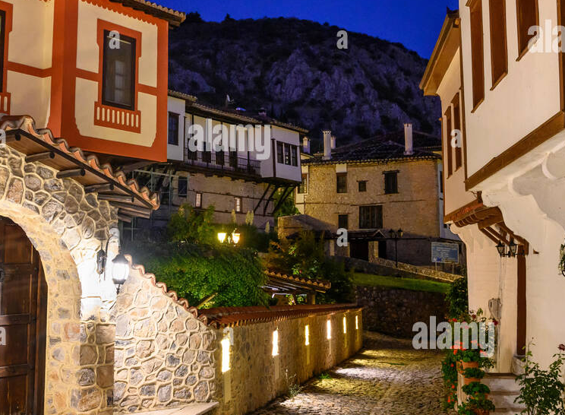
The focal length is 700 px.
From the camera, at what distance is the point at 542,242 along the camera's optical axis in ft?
32.7

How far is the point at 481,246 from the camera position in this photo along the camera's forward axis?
15.3 meters

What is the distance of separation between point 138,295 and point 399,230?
31568mm

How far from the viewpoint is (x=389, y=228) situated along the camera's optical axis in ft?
148

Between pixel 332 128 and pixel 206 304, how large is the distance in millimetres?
65126

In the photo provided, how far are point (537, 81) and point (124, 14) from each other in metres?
10.8

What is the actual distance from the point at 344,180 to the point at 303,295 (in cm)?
2510

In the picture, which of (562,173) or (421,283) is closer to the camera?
(562,173)

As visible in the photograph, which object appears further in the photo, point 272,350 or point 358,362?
point 358,362

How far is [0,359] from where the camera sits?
348 inches

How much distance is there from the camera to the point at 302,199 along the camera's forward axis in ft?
160

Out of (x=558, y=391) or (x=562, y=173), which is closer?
(x=562, y=173)

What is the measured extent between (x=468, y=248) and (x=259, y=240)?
56.3 ft

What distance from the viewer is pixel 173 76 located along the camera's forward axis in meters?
76.0

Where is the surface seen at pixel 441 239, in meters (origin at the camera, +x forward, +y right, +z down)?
(42.92, 9.44, 1.90)

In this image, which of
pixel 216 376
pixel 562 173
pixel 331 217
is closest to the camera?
pixel 562 173

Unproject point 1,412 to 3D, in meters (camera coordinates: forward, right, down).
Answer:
(8.81, -3.57, 2.60)

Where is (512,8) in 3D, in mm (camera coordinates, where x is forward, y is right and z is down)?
(7670, 2471, -2141)

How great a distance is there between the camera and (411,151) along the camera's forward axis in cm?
4523

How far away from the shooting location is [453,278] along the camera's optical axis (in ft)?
128

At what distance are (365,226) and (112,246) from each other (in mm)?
37494

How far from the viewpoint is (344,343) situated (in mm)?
24504

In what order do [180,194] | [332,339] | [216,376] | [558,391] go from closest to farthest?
[558,391] < [216,376] < [332,339] < [180,194]
